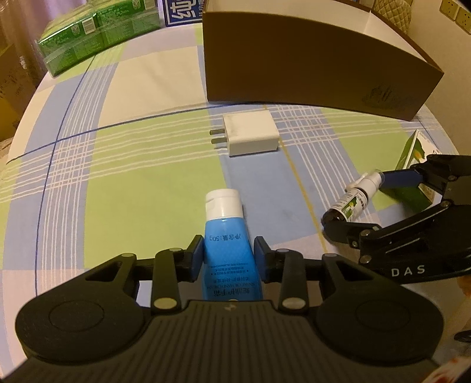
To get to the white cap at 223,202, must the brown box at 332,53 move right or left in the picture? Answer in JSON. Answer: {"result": "left"}
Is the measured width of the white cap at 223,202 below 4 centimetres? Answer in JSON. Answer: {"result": true}
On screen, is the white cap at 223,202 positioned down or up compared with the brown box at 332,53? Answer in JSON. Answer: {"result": "down"}
